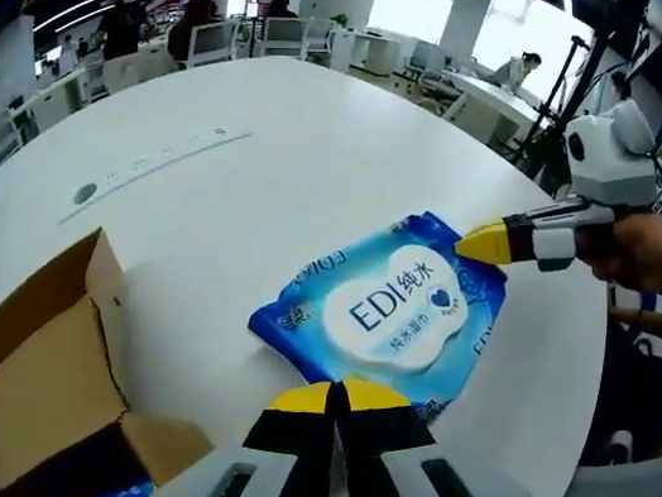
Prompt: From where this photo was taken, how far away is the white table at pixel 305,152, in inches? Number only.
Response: 12.8

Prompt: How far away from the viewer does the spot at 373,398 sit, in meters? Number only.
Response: 0.089

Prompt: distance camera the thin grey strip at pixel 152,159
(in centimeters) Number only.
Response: 28.2

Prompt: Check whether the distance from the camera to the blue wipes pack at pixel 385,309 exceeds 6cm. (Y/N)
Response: Y

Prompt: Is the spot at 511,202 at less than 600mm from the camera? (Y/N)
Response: Y

